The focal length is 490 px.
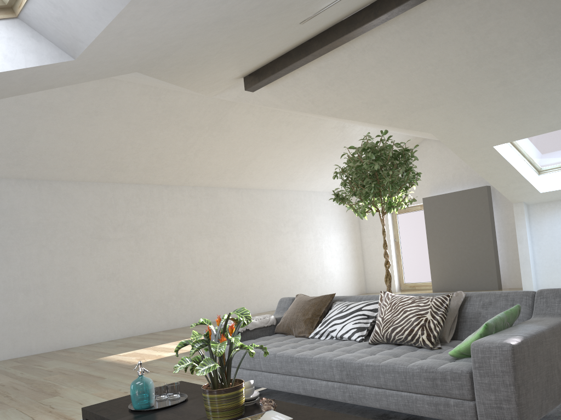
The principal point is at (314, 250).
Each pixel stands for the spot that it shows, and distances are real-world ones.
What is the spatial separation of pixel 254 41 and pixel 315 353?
3.25 meters

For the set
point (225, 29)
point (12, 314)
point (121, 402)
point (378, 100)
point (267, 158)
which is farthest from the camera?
point (267, 158)

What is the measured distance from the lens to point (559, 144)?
784 cm

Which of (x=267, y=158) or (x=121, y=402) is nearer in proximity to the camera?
(x=121, y=402)

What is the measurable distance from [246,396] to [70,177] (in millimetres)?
7109

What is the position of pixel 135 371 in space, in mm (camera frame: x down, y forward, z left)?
(1324, 5320, 1954)

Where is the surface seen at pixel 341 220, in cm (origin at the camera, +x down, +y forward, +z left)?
(-78, 1285, -71)

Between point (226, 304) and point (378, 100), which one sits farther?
point (226, 304)

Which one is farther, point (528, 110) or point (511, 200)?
point (511, 200)

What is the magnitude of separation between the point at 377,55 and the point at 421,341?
14.1ft

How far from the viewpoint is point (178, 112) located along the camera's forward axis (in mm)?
7555

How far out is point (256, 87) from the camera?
674 centimetres

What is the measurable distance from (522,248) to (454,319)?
6.92m

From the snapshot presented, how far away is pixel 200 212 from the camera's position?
989 centimetres

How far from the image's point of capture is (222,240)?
402 inches

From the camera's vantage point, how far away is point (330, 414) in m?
2.08

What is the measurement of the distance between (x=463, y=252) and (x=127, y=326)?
23.4 ft

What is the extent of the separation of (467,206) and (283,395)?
26.9 feet

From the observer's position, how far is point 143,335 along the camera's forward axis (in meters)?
8.66

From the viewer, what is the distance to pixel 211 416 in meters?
2.14

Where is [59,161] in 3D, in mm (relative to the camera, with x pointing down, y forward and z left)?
(-1397, 7602, 3982)

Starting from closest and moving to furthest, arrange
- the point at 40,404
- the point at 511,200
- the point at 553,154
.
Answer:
the point at 40,404
the point at 553,154
the point at 511,200

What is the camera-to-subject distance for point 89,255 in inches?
327
